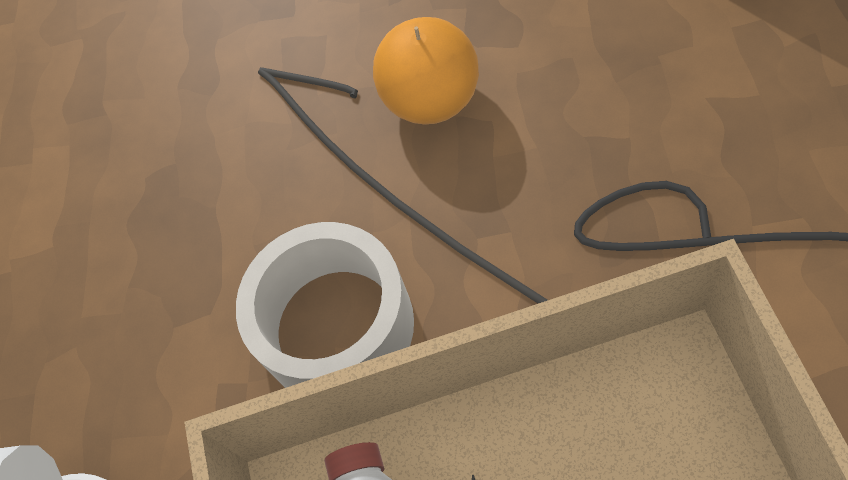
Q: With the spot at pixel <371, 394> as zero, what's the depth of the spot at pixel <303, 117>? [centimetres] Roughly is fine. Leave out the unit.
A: 14
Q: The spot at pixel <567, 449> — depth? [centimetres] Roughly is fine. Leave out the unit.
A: 47
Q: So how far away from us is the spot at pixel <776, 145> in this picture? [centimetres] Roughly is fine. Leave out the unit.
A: 54
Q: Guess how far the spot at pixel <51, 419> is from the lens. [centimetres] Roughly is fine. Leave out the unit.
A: 52
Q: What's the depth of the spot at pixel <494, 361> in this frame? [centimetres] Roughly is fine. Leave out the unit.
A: 46
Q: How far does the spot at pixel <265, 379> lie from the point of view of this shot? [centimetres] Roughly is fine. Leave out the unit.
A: 51
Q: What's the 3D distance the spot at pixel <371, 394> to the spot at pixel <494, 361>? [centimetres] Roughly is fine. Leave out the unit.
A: 7
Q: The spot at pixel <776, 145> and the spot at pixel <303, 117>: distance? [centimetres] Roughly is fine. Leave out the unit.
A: 32
